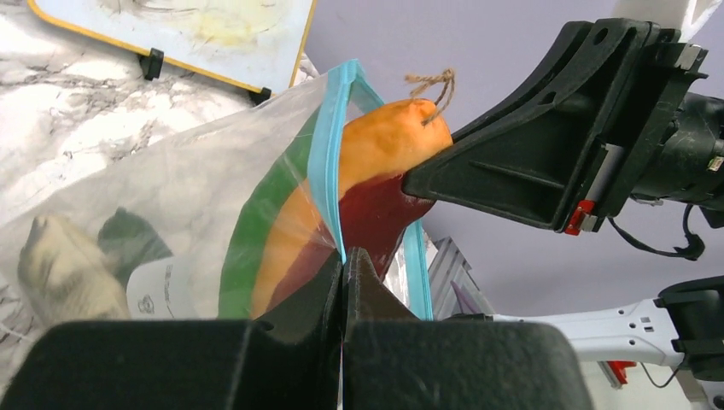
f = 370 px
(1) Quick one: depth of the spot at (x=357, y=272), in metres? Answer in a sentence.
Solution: Measured from the camera, the spot at (x=357, y=272) is 0.111 m away.
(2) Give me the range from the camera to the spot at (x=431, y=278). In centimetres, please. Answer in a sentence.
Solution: The camera is separated from the spot at (x=431, y=278) by 70.2 cm.
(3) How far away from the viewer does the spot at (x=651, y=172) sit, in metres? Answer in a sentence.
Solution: The range from the camera to the spot at (x=651, y=172) is 0.179 m.
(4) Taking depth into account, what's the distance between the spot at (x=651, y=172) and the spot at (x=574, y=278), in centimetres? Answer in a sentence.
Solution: The distance from the spot at (x=651, y=172) to the spot at (x=574, y=278) is 62.6 cm.
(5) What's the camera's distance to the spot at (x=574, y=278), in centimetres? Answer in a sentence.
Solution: The z-distance from the camera to the spot at (x=574, y=278) is 72.2 cm.
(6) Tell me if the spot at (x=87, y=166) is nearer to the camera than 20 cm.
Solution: no
